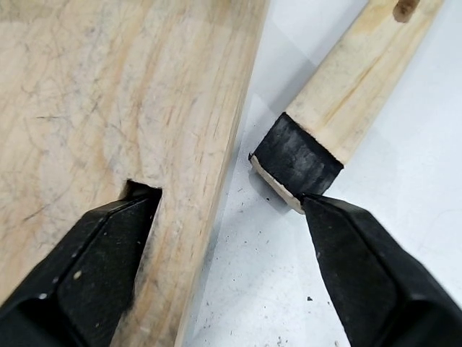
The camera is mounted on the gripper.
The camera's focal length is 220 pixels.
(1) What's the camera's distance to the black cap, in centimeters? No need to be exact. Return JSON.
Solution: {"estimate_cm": 10}
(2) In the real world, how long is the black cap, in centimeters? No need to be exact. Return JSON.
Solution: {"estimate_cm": 4}
